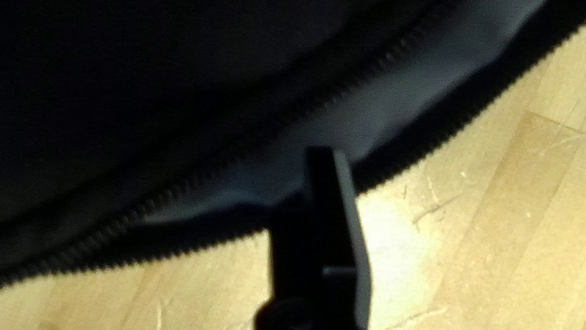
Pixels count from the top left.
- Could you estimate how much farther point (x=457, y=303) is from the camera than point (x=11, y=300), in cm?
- roughly 5.3 centimeters
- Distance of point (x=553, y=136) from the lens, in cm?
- roughly 29.9 centimeters
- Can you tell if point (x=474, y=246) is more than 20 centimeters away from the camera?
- yes
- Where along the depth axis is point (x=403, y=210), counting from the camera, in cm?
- roughly 29.2 centimeters
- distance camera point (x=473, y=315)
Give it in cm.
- roughly 31.8 centimeters
